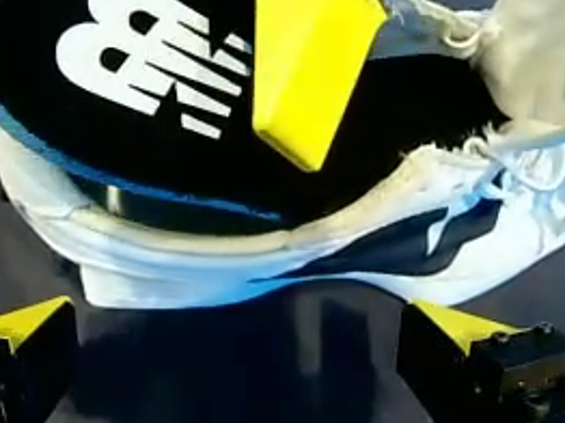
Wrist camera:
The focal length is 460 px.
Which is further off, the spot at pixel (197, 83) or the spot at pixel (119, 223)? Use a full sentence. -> Comparing how far the spot at pixel (197, 83) and the spot at pixel (119, 223) are from the camera, the farther is the spot at pixel (119, 223).
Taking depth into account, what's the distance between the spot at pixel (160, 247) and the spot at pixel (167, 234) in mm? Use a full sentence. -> The distance of the spot at pixel (160, 247) from the spot at pixel (167, 234) is about 4mm.
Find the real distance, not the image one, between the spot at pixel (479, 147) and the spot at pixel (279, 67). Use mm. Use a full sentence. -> Taking depth into account, the spot at pixel (479, 147) and the spot at pixel (279, 67) are 73mm apart.
